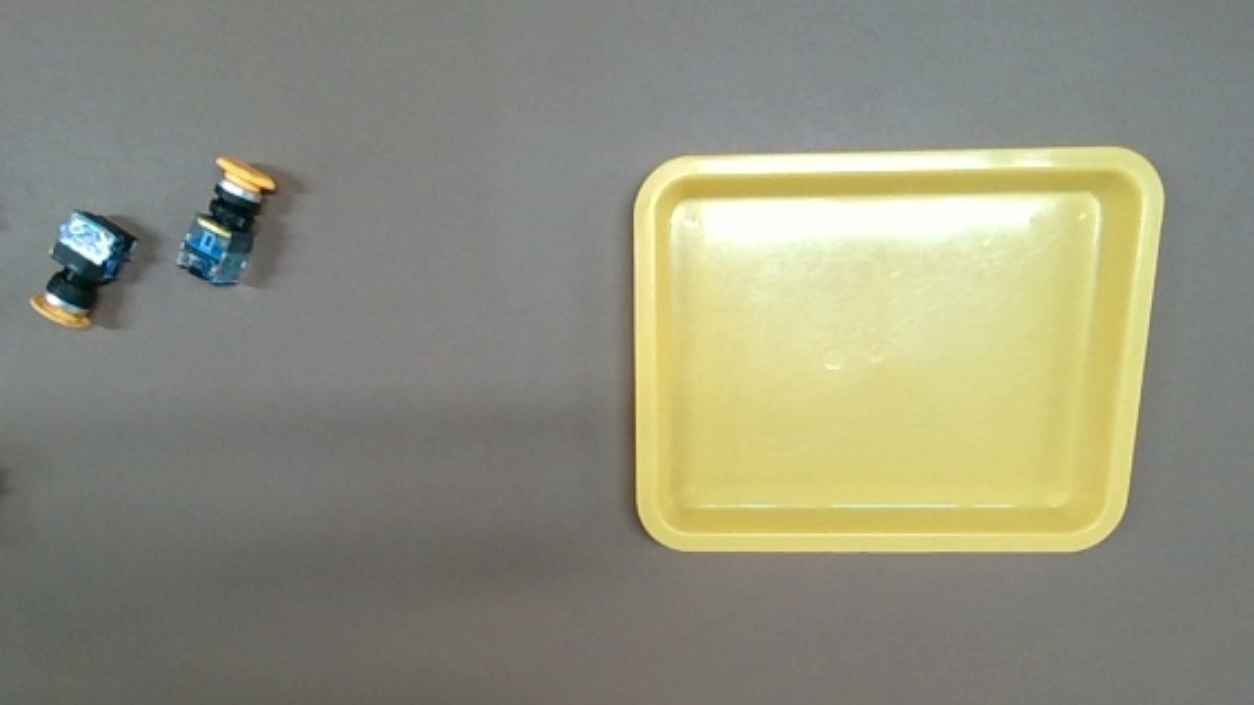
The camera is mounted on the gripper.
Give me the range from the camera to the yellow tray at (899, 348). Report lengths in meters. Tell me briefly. From the viewpoint of this photo, the yellow tray at (899, 348) is 0.589 m away.
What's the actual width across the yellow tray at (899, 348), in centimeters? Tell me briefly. The breadth of the yellow tray at (899, 348) is about 33.3 cm.
